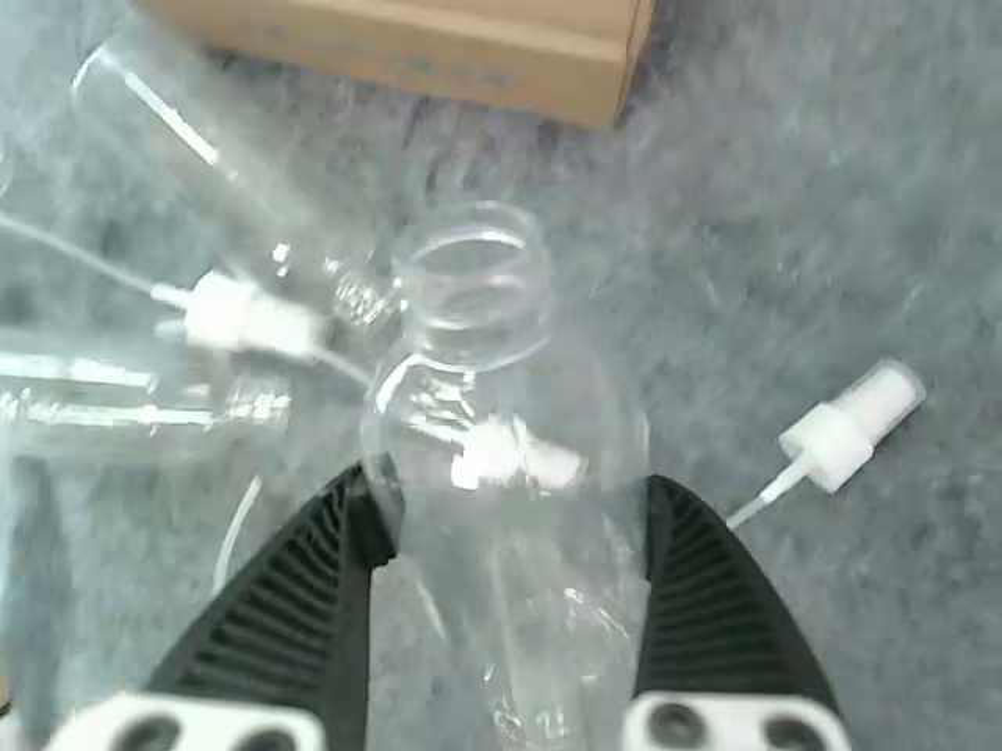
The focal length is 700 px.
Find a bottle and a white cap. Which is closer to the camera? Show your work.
Bottle: at (96, 406), depth ≈ 25.1 cm
White cap: at (833, 438), depth ≈ 22.8 cm
Compare the depths: 22.8 < 25.1
Closer to the camera: white cap
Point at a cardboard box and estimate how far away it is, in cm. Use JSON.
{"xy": [555, 58], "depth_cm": 19.4}
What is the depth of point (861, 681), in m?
0.232
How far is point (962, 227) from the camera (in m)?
0.237
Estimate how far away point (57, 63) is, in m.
0.258
